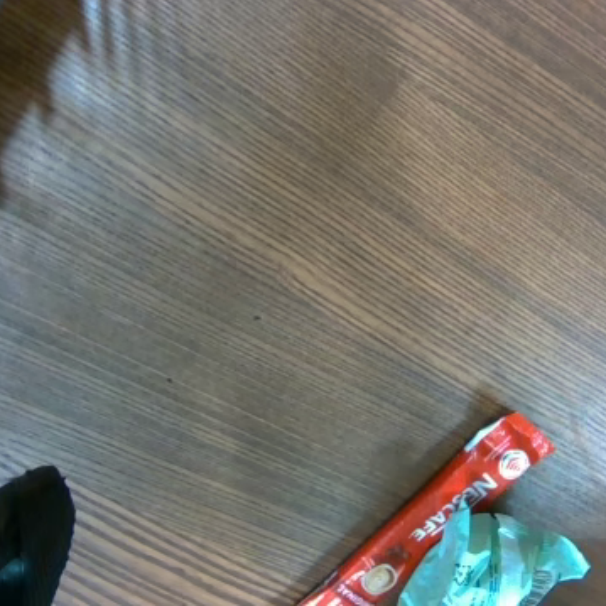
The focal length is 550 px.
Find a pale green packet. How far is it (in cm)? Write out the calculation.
Location: (497, 562)
Opposite edges: (424, 558), (584, 558)
Size in pixels = 584 - 424 = 160 px
True size ~ 7.0 cm
Distance = focal length * true size / size in pixels = 550 * 7.0 / 160 = 24.1 cm
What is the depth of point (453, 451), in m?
0.26
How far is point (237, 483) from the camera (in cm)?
24.7
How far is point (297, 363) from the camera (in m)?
0.24
